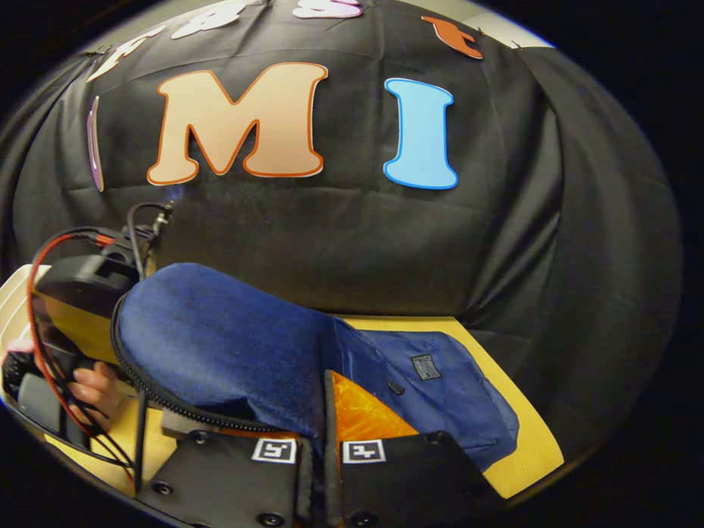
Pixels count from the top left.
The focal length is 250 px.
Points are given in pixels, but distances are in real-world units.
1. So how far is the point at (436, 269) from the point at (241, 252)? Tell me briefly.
Approximately 43.4 cm.
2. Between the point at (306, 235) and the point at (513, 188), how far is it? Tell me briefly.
Estimated: 52.1 cm.
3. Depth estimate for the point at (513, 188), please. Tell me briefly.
Approximately 48.2 cm.
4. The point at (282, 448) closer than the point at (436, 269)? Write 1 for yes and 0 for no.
1
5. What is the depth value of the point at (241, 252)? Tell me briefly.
That's 47.7 cm.
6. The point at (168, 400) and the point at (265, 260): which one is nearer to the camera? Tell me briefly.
It looks like the point at (168, 400) is nearer.
